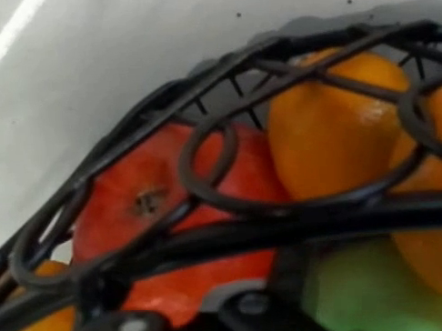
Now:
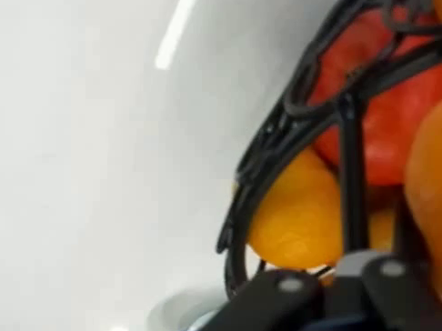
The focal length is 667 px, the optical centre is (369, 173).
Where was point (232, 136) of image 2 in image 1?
out of view
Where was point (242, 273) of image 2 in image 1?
out of view
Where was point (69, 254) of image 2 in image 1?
out of view
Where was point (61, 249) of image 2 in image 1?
out of view
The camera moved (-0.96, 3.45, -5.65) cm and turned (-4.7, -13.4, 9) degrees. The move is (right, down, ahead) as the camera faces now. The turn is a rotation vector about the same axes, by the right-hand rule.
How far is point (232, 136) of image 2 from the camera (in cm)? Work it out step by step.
In image 1: out of view, so can't triangulate
Depth ≈ 35.8 cm
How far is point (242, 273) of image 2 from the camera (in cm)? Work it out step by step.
In image 1: out of view, so can't triangulate
Depth ≈ 26.3 cm
